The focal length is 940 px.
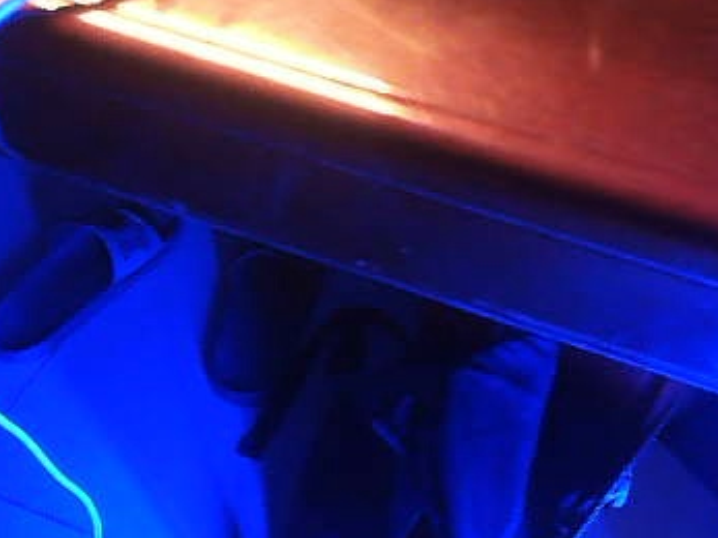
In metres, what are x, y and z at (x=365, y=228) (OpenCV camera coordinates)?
(0.002, -0.012, 0.274)

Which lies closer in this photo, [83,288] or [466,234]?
[466,234]

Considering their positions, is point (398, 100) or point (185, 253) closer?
point (398, 100)

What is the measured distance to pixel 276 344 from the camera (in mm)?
1179

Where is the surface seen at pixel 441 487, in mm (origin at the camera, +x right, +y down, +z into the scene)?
(60, 157, 670)

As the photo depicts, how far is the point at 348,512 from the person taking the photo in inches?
30.49

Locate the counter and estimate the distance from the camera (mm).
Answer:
(580, 65), 270 mm

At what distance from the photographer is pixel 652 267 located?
0.24 m

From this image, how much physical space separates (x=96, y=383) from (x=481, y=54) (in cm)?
96.3

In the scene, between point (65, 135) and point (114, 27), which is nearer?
point (114, 27)

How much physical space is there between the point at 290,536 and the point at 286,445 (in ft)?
0.57

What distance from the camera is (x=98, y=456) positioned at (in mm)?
1084

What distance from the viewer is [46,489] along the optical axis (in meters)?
1.05

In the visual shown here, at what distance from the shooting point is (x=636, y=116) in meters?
0.26

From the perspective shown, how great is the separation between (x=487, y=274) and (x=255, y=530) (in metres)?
0.83

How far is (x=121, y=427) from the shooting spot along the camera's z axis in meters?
1.11

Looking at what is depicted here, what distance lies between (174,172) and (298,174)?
0.04m

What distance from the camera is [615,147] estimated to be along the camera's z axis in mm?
248
